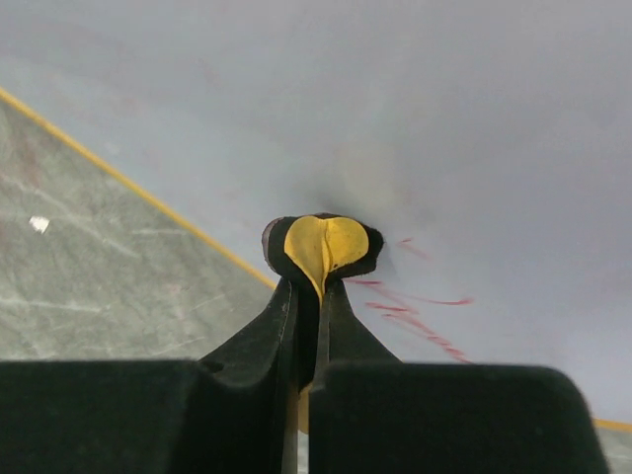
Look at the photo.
What's the range from the camera to the surface at (631, 438) (millimeters)?
about 298 millimeters

Which of the surface at (175, 256) and the surface at (290, 233) is at the greater distance from the camera?
the surface at (175, 256)

Compute the depth of the surface at (37, 97) in camera coordinates. I need it in millimeters.
about 230 millimeters

Measure how far the surface at (175, 256) and the surface at (42, 299) are from each other. I need it in millimeters.
about 80 millimeters

The surface at (71, 250) is how far from the camera (millimeters)?
about 247 millimeters

